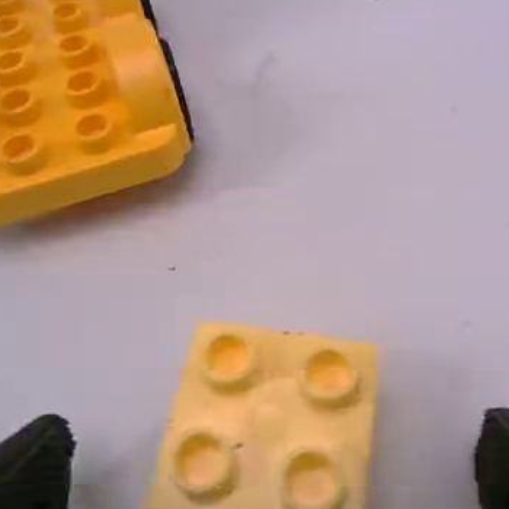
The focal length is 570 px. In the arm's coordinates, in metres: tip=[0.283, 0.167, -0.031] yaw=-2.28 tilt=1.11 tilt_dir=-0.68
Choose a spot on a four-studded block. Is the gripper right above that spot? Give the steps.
Four-studded block: at (266, 432)
Spot straight below the gripper: (277, 444)
Error right in the picture ≈ -0.001 m
Error up in the picture ≈ -0.002 m
Picture right, in the arm's axes = (cos(yaw), sin(yaw)) = (cos(-2.28), sin(-2.28)) = (-0.651, -0.759)
Picture up, in the arm's axes = (-sin(yaw), cos(yaw)) = (0.759, -0.651)
Move = error right * picture right + error up * picture up = -0.001 * (-0.651, -0.759) + (-0.002) * (0.759, -0.651) = (-0.001, 0.002) m
Target = tip + move = (0.283, 0.167) + (-0.001, 0.002) = (0.282, 0.169) m
Distance to move = sqrt((-0.001)^2 + 0.002^2) = 0.002 m
Lined up (within 0.02 m)? 0.002 < 0.02, so yes
